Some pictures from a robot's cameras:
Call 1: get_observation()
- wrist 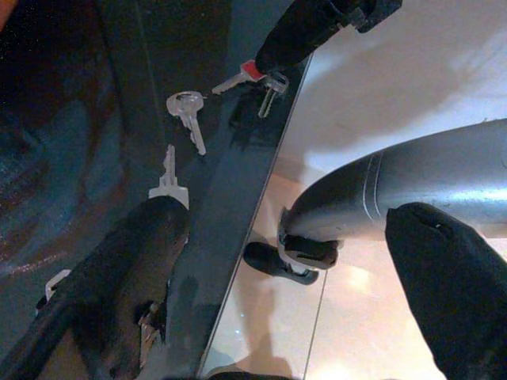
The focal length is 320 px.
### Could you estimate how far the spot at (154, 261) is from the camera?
0.077 m

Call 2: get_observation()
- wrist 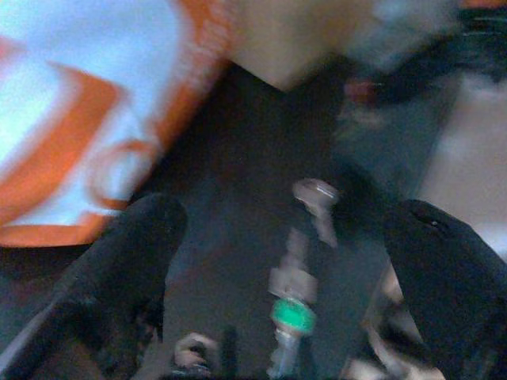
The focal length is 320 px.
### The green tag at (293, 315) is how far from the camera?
0.217 m

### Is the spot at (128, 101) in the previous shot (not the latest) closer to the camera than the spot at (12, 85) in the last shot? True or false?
false

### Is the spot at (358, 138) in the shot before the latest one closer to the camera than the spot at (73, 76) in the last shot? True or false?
false

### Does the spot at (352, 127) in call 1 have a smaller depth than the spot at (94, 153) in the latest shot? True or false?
false

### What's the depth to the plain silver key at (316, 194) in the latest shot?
0.266 m

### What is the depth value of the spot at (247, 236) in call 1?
0.221 m

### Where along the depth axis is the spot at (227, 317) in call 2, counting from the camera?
0.219 m

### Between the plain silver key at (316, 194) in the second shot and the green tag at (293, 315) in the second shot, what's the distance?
0.098 m

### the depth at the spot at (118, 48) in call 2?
0.181 m

